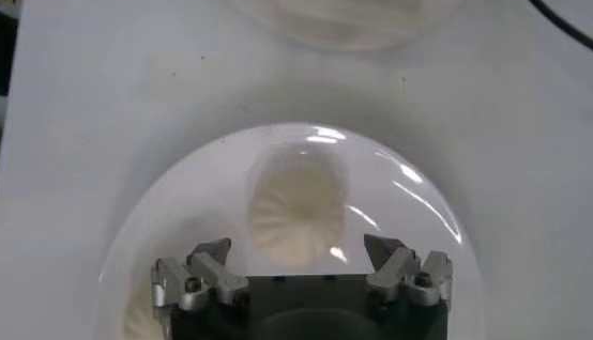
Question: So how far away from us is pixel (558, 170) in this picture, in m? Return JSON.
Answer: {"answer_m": 0.354}

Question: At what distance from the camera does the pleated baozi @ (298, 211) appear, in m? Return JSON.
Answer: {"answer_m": 0.309}

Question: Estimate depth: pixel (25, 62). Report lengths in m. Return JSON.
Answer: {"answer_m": 0.302}

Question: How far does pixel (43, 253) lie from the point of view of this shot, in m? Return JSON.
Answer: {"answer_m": 0.288}

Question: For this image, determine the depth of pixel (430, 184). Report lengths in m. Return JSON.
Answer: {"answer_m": 0.309}

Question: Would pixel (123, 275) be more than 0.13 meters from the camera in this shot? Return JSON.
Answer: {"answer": true}

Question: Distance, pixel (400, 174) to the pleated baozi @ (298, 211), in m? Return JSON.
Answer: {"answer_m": 0.095}

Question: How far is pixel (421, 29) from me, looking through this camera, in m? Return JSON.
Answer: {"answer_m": 0.351}

